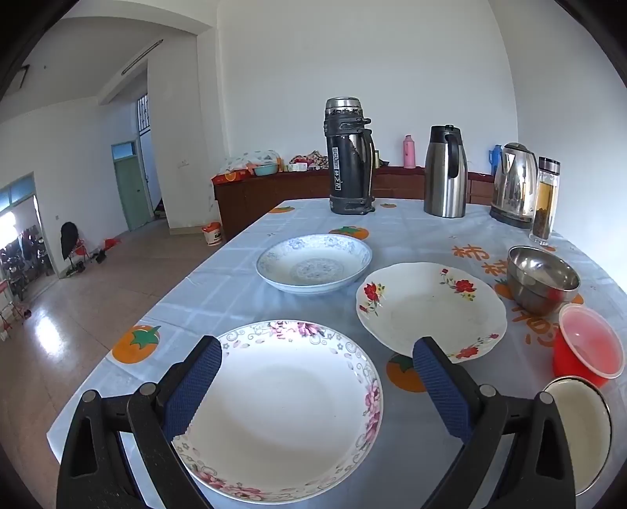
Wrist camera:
**Question:** Give me the direct distance from the steel jug located at <447, 172> to the blue-patterned plate located at <314, 264>. Reply in plain English.
**Answer:** I get 45.3 cm.

**Question:** Figure out whether the pink-flowered plate located at <290, 411> or the blue-patterned plate located at <314, 264> is nearer the camera. Reply in plain English.
**Answer:** That's the pink-flowered plate.

**Question:** From the camera, how far is the black thermos located at <349, 157>? Reply in plain English.
**Answer:** The depth is 57.8 cm.

**Question:** Quick one: depth of the red-flowered plate located at <427, 309>? Reply in plain English.
**Answer:** Around 26.7 cm.

**Question:** Which is closer to where the photo was taken from, pixel <114, 215> or the steel jug located at <447, 172>? Reply in plain English.
**Answer:** The steel jug located at <447, 172> is closer.

